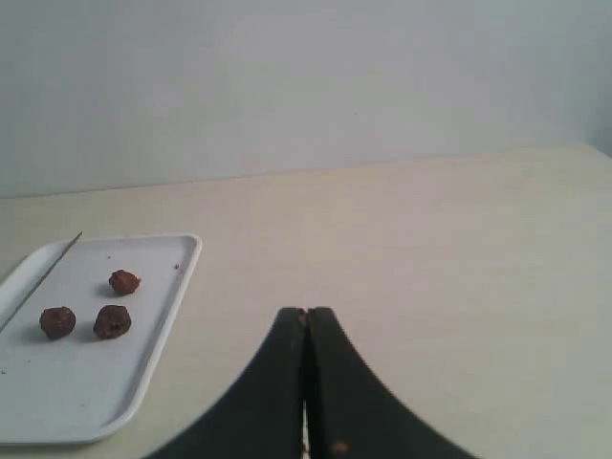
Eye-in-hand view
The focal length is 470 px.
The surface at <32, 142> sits 65.8 centimetres from the camera.
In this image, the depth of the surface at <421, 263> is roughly 47.3 centimetres.
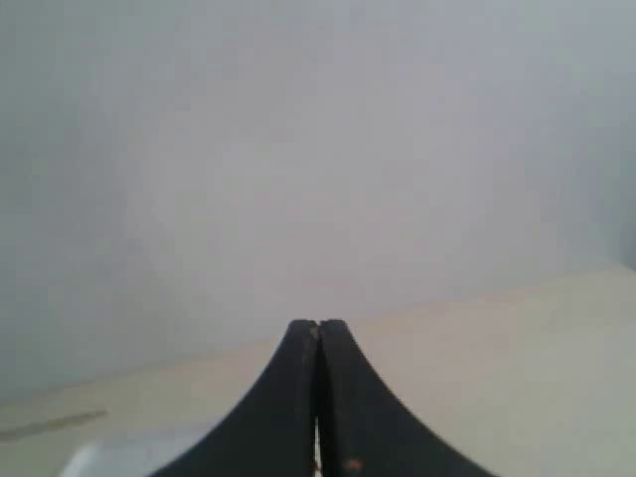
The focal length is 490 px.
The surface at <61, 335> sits 69.7 centimetres from the camera.
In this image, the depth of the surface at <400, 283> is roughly 69.8 centimetres.
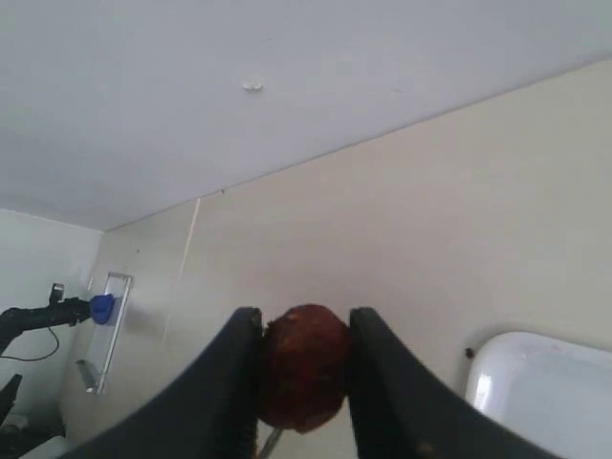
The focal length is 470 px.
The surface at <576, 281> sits 24.4 centimetres from the camera.
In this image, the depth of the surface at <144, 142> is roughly 61.2 centimetres.
